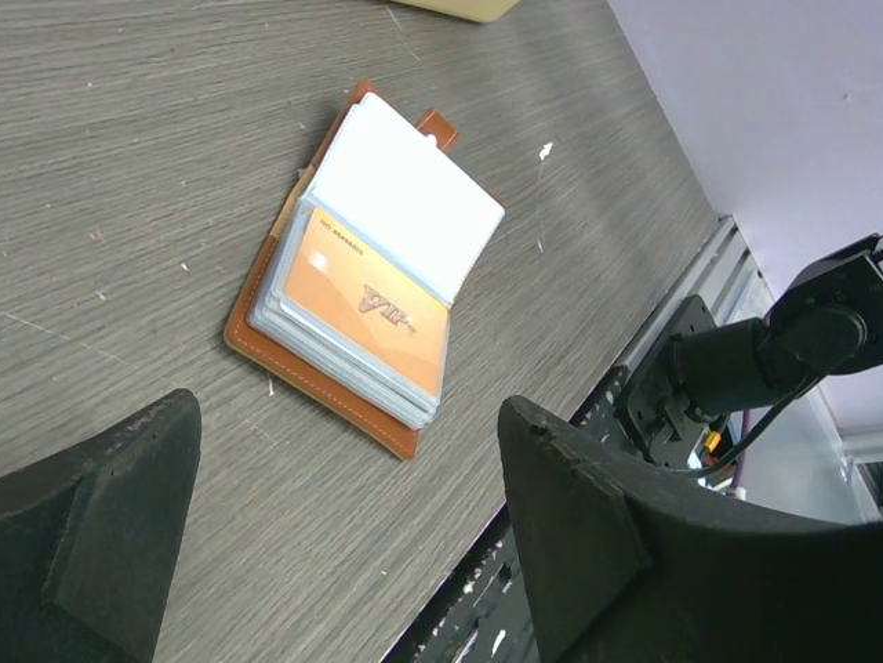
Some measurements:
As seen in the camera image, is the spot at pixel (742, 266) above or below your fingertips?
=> above
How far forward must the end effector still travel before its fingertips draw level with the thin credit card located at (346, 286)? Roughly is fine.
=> 10 centimetres
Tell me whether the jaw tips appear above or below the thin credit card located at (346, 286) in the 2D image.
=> below
